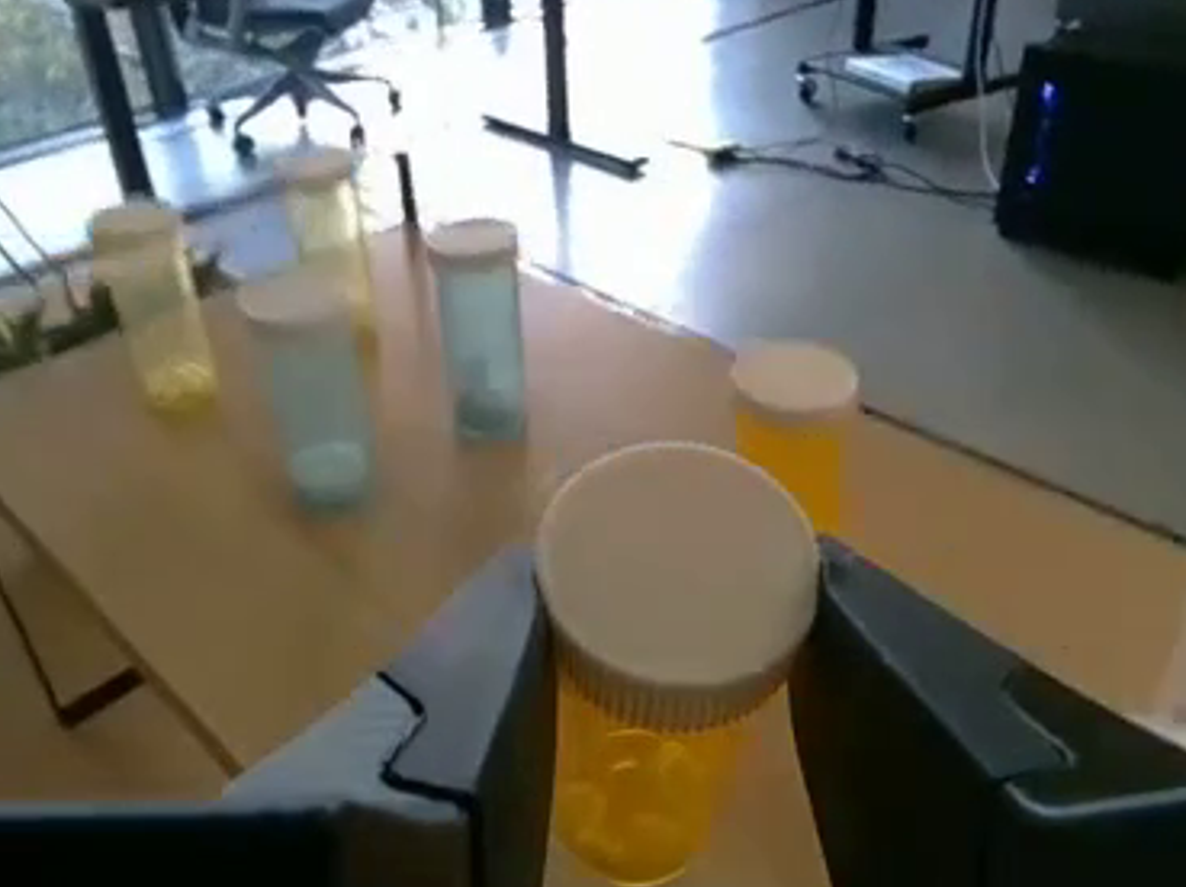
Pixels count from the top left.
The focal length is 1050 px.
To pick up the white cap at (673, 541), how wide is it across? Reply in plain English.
I'd estimate 24 mm.
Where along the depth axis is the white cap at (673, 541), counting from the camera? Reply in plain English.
It's about 93 mm away.
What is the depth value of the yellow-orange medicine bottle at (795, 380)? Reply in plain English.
I'd estimate 214 mm.
